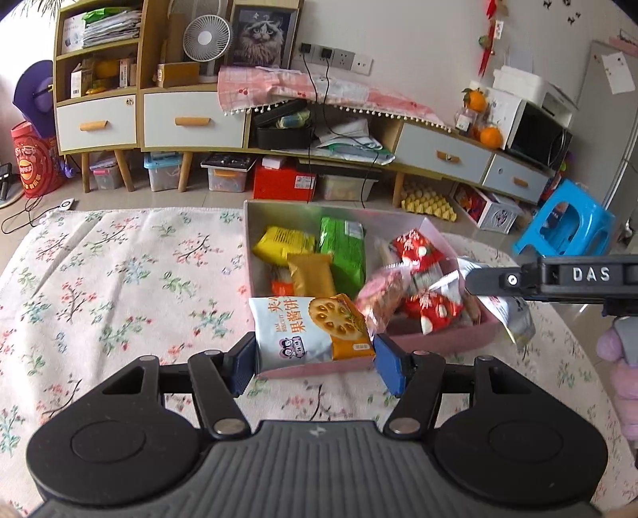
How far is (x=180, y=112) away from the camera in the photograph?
808mm

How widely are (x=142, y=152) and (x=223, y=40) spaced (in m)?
0.52

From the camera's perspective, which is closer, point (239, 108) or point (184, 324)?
point (184, 324)

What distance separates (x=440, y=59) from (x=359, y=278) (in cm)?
132.0

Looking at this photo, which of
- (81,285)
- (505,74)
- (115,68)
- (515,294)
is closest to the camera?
(515,294)

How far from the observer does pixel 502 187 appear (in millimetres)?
1191

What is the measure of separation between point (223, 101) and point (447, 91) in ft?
3.34

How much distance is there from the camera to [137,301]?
246 millimetres

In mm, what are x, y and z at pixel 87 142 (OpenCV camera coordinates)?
(-846, -476, 773)

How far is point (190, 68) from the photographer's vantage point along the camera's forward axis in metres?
0.75

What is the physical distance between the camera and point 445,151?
1.05m

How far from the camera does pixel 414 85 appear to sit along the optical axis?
3.603 feet

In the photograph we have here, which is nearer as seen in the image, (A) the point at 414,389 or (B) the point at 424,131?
(A) the point at 414,389

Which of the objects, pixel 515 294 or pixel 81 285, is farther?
pixel 81 285

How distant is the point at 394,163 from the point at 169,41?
97.3cm

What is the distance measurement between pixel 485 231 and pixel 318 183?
0.86 meters

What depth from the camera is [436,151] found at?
1046 millimetres

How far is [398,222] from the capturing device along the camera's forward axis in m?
0.39

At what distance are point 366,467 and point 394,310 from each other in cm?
21.5

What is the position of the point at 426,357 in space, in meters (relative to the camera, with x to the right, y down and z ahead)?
(0.038, 0.030, 0.095)

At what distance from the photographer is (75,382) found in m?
0.17

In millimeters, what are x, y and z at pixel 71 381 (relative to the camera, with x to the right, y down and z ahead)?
(-199, 90, 168)

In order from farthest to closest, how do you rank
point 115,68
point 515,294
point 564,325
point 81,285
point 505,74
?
point 505,74 → point 115,68 → point 564,325 → point 81,285 → point 515,294
